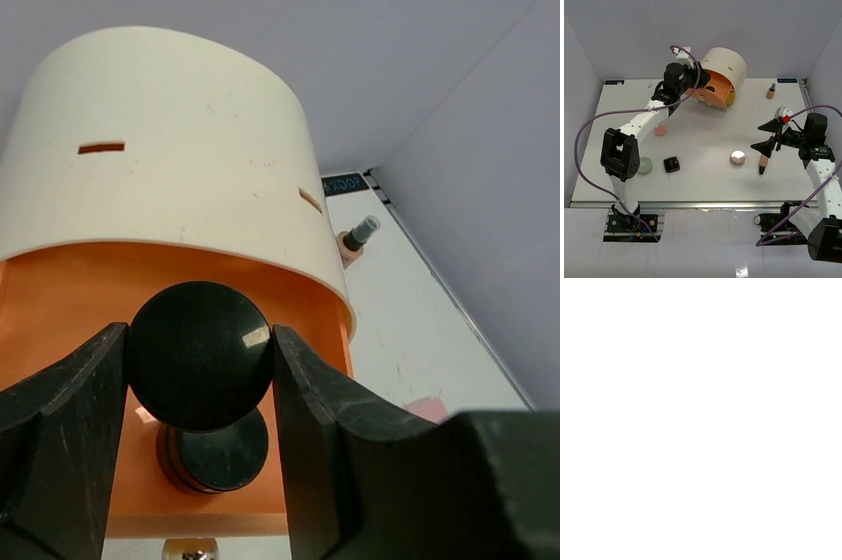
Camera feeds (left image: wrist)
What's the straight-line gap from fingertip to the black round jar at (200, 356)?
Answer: The black round jar at (200, 356) is 18 mm away.
